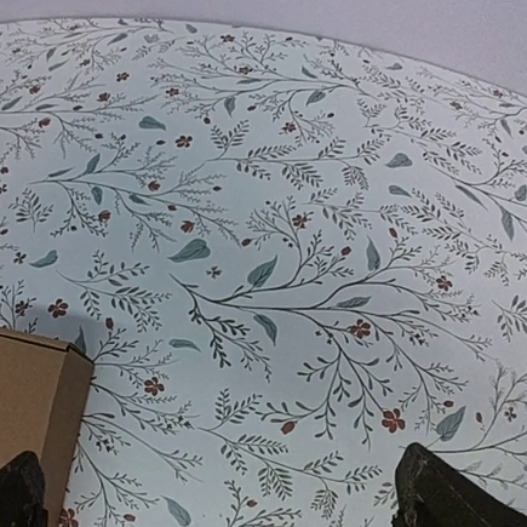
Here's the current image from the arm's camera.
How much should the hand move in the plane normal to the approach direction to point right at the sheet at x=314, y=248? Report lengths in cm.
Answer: right: 8.3, then down: 4.3
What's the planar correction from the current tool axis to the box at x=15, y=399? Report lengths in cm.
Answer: left: 13.2, then down: 9.5
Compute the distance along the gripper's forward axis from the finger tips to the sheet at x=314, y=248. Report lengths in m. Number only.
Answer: 0.250
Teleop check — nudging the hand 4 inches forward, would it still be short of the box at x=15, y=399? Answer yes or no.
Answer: yes
